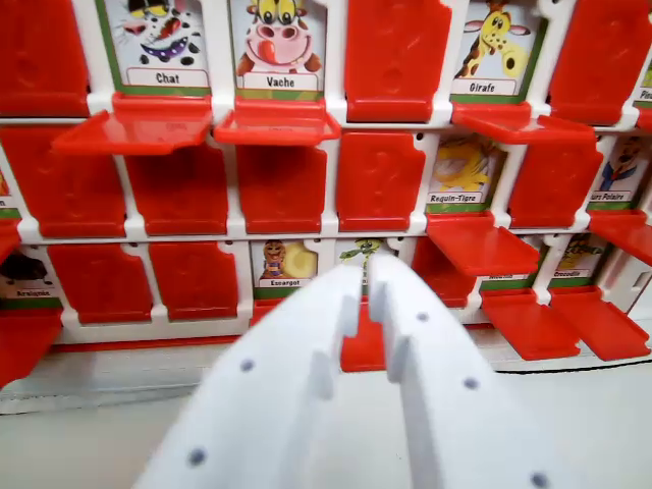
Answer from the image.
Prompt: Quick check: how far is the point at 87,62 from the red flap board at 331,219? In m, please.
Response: 0.081 m

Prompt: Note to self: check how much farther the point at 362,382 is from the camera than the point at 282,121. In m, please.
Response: 0.081 m

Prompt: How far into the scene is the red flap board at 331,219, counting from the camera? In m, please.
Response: 0.122 m

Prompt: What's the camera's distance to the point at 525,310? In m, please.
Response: 0.149 m

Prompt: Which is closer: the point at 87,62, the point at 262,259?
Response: the point at 87,62

